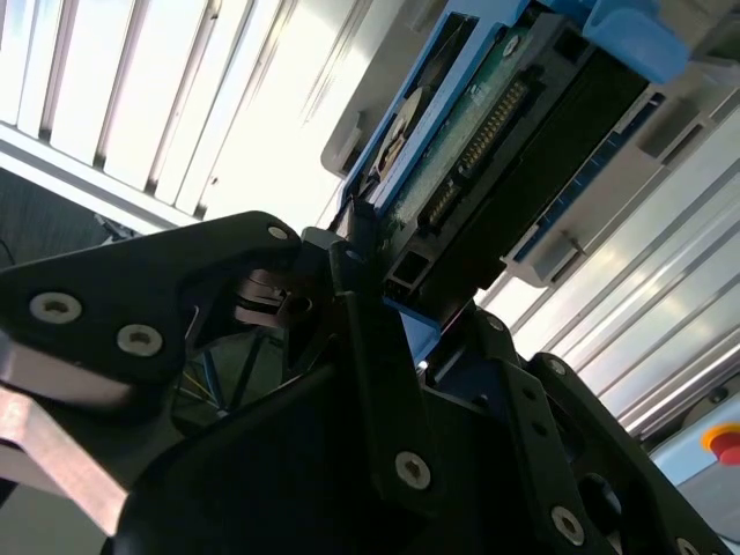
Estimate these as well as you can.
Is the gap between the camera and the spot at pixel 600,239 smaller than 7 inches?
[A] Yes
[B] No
B
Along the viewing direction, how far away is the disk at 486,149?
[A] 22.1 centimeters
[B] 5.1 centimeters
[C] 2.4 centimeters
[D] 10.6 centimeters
D
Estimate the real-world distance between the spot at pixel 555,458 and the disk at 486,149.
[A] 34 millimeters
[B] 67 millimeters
B
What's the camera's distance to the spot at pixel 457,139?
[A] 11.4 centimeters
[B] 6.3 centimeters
A
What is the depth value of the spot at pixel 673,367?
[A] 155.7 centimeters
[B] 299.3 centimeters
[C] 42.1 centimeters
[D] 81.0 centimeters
C
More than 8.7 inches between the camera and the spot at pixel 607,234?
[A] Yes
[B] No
A
